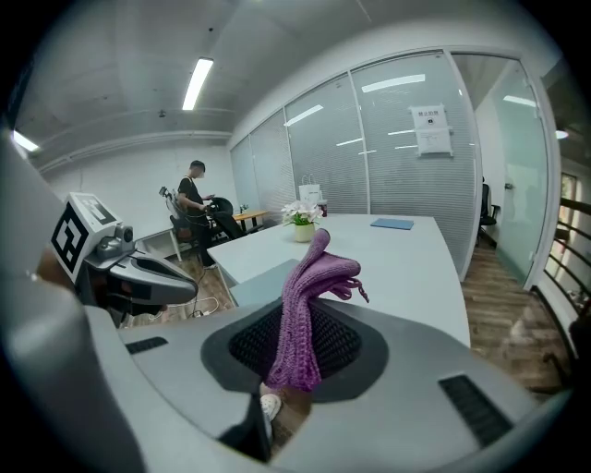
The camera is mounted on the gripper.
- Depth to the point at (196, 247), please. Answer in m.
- About 3.07 m.
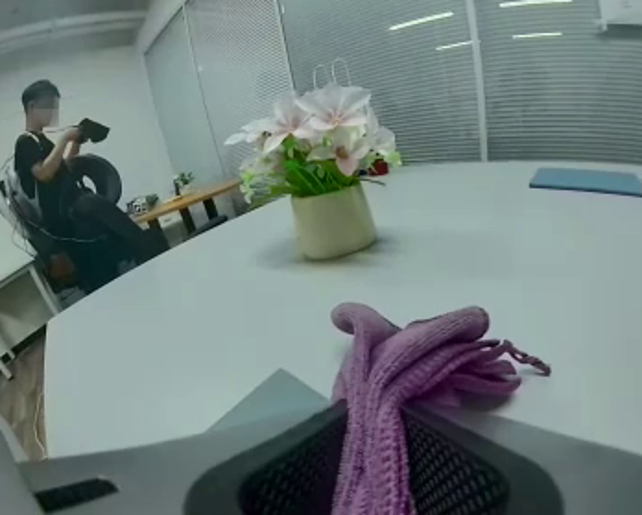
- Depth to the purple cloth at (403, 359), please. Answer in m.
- About 0.10 m.
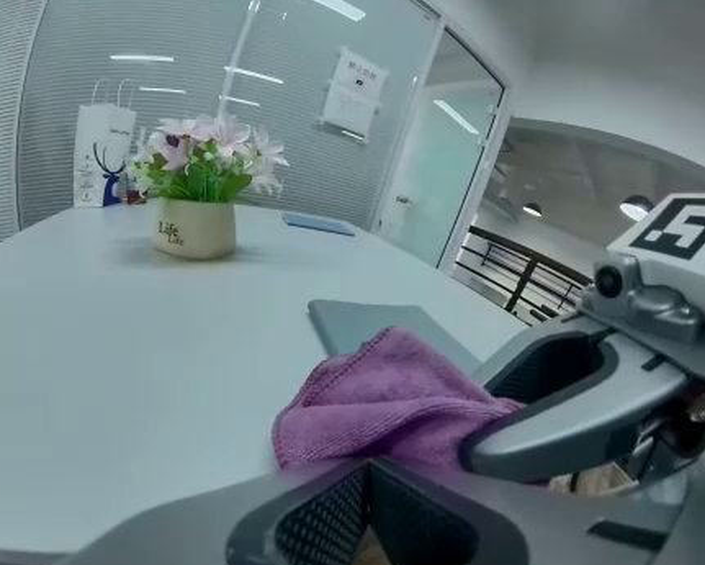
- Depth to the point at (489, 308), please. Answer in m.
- About 0.47 m.
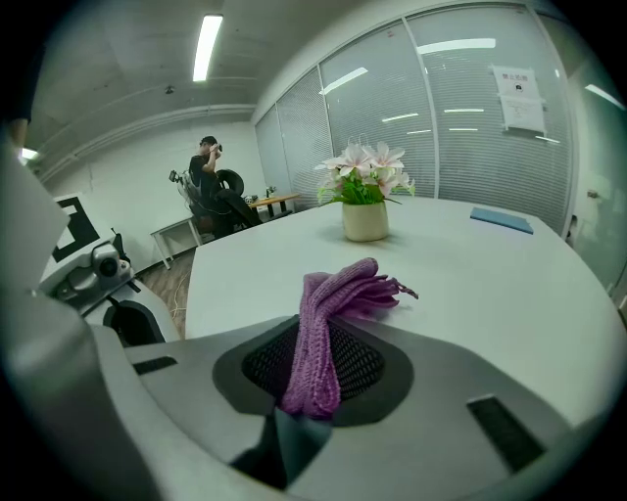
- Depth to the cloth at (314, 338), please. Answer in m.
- About 0.09 m.
